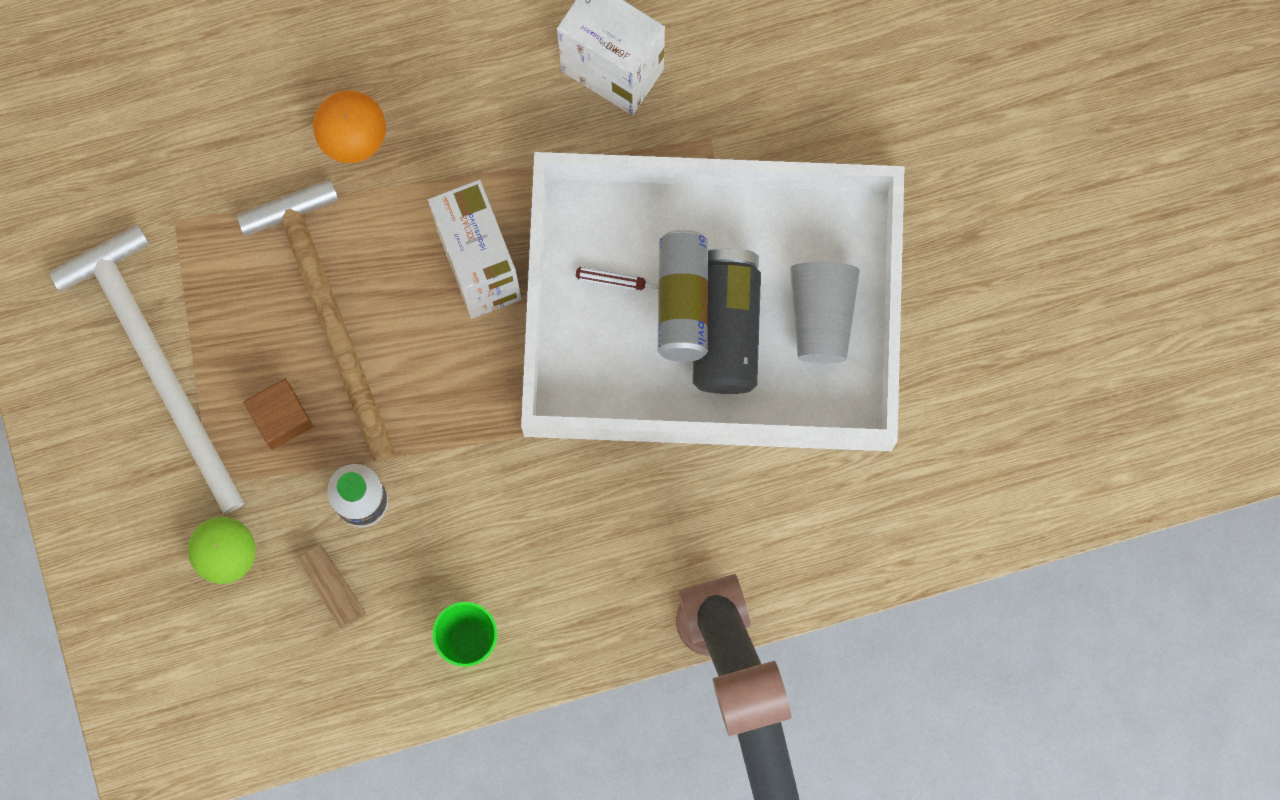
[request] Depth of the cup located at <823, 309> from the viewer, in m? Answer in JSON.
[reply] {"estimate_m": 3.08}
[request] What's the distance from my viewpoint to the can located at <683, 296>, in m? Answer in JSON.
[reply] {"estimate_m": 3.04}
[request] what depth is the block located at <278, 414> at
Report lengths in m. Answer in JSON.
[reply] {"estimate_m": 3.08}
